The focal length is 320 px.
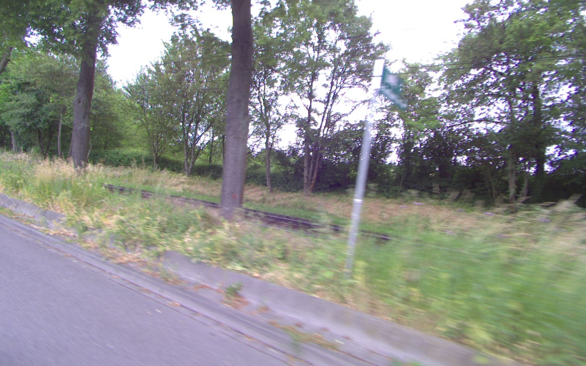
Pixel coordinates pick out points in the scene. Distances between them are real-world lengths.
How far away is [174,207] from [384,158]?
16225 millimetres

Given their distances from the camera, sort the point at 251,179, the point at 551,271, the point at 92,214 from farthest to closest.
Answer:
the point at 251,179 → the point at 92,214 → the point at 551,271

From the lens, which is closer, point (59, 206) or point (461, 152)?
point (59, 206)

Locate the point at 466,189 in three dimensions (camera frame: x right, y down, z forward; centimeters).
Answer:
(1062, 37, 1986)

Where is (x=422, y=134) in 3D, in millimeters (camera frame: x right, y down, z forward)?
(7008, -2513, 17672)

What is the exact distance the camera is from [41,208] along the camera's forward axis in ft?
23.8

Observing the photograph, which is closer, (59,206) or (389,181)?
(59,206)

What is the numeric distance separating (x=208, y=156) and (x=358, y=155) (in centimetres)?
1764

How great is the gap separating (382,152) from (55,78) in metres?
33.6

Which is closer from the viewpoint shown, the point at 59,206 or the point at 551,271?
the point at 551,271

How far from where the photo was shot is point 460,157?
21.1 metres

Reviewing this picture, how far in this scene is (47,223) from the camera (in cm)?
665

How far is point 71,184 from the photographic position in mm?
8364

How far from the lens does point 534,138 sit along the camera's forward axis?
14.9m

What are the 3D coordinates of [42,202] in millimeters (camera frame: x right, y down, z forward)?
(-5789, 434, 7397)

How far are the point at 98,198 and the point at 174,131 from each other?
2037cm

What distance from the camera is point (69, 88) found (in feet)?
110

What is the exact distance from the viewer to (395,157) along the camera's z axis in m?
23.2

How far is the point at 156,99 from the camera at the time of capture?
26881mm

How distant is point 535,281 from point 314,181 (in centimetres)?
1955

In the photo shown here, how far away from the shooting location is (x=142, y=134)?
36975mm

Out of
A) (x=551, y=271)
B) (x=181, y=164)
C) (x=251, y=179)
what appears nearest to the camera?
(x=551, y=271)

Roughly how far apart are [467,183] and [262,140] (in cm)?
1586
